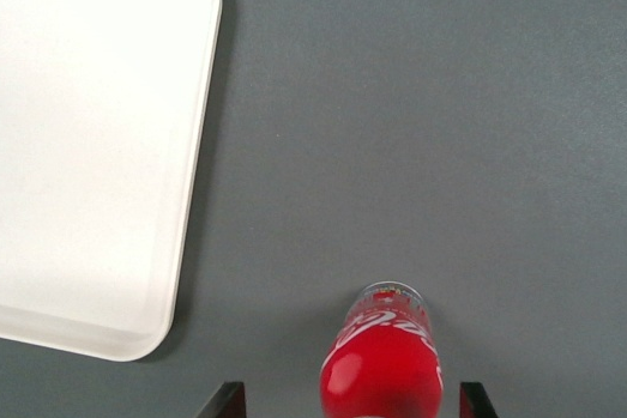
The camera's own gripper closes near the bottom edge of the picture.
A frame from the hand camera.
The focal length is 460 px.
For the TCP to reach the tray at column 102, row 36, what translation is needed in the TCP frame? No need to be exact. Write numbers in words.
Seventeen centimetres left, then sixteen centimetres up, then sixteen centimetres forward.
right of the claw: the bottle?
Yes.
